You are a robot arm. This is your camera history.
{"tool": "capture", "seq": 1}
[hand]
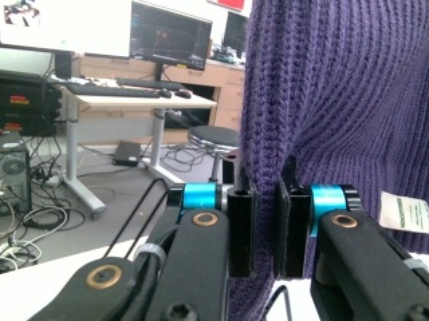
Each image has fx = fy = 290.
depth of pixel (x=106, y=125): 1.79 m
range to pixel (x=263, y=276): 0.09 m
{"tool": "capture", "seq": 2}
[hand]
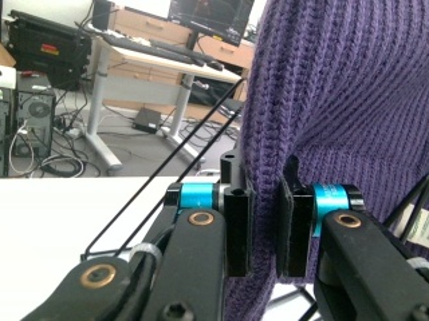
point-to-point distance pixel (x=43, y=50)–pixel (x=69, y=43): 0.19 m
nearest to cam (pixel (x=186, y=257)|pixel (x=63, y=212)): pixel (x=186, y=257)
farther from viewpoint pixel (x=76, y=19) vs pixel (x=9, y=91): pixel (x=76, y=19)
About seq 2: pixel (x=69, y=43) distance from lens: 2.34 m
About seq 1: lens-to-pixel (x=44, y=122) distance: 2.48 m
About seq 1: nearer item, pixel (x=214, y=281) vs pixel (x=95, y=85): pixel (x=214, y=281)
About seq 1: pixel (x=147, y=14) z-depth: 1.71 m
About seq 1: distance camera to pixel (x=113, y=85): 1.68 m
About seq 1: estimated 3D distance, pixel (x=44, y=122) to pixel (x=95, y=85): 1.25 m
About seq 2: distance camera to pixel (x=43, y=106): 1.40 m
